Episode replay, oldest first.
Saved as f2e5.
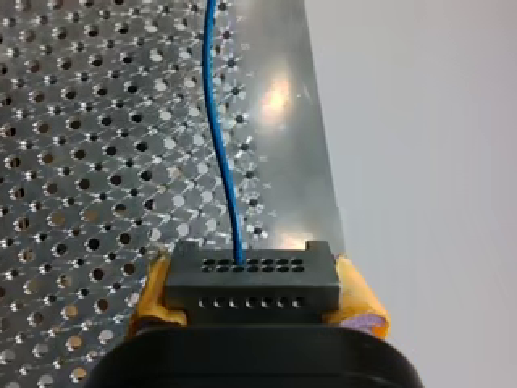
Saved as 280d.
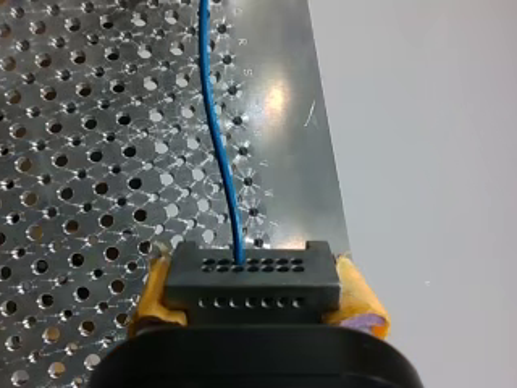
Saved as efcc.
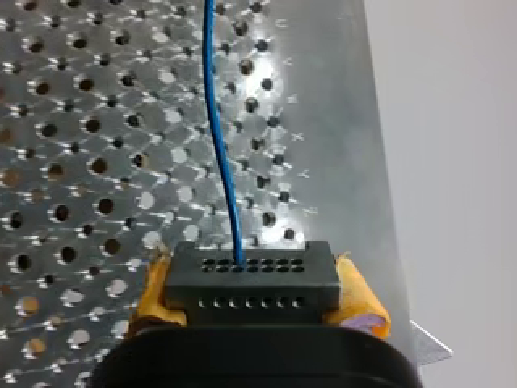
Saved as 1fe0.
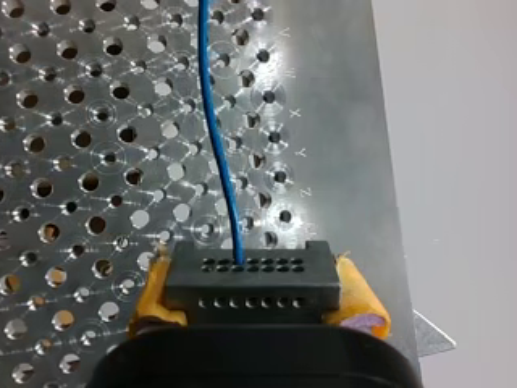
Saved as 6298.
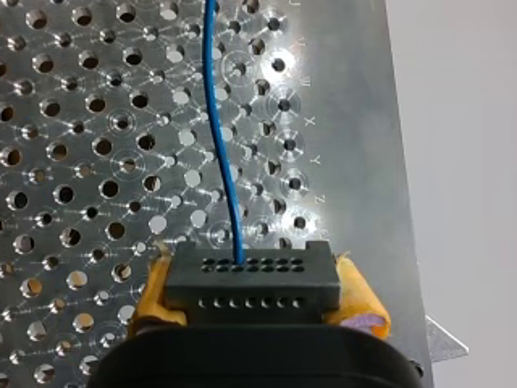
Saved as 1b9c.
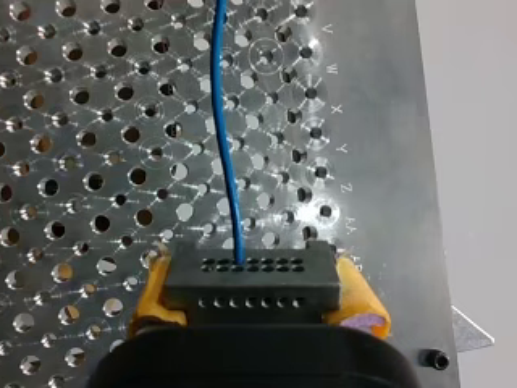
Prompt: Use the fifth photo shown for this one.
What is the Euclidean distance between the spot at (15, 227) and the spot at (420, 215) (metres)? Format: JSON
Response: {"estimate_m": 0.211}

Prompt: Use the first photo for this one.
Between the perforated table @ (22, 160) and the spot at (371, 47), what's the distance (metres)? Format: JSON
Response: {"estimate_m": 0.263}

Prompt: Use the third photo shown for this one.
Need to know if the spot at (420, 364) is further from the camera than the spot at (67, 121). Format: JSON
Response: {"estimate": true}

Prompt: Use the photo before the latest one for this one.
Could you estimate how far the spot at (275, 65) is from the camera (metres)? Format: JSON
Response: {"estimate_m": 0.246}

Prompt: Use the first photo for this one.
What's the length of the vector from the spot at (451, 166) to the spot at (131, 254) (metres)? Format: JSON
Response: {"estimate_m": 0.256}

